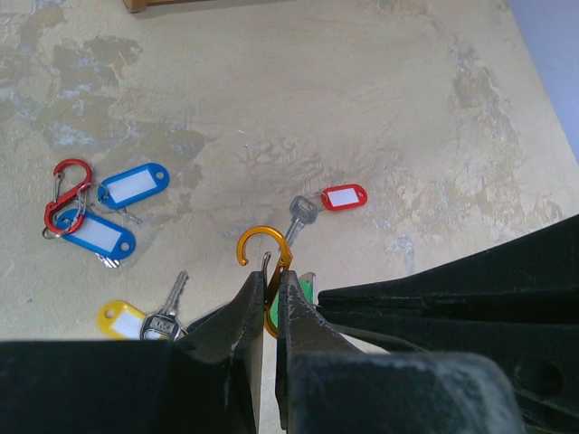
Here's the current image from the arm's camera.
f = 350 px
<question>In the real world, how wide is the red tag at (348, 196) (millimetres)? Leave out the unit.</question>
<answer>22</answer>
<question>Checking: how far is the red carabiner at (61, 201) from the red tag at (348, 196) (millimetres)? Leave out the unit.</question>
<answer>219</answer>
